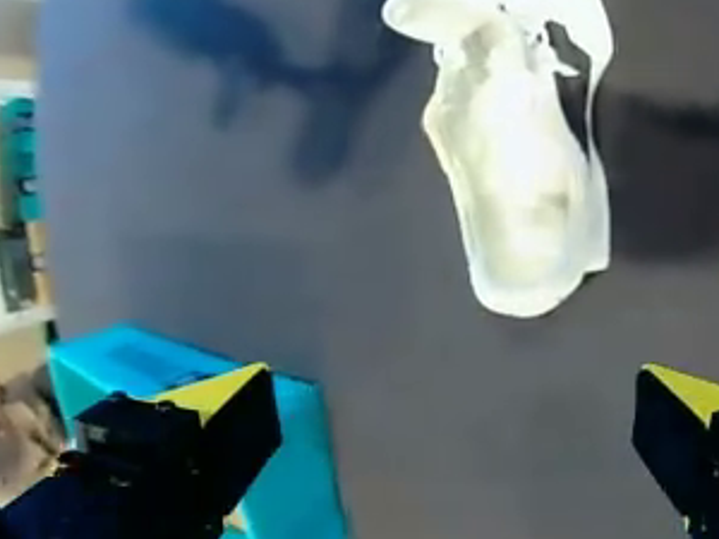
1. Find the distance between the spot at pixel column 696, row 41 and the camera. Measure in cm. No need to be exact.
26
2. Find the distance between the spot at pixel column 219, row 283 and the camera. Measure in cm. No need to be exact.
56
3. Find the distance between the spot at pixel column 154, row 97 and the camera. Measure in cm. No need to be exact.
56
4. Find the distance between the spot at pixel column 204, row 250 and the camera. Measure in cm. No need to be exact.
56
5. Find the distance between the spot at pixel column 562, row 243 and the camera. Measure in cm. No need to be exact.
27
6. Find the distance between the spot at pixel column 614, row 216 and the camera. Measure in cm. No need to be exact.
32
